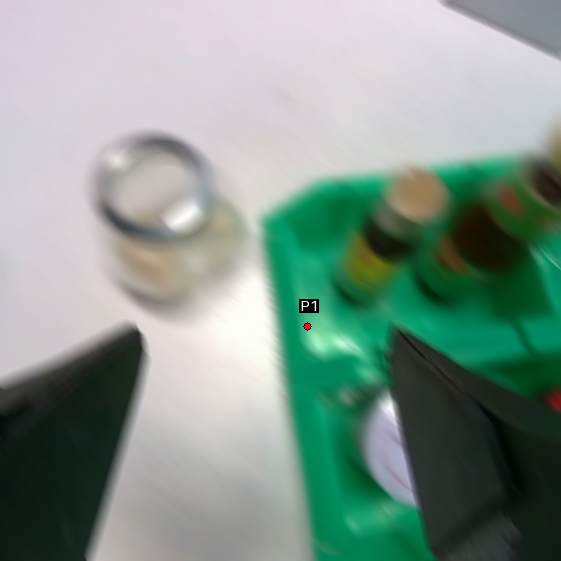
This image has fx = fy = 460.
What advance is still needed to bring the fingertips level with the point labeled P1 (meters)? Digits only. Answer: 0.094
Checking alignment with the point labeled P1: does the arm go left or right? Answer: right
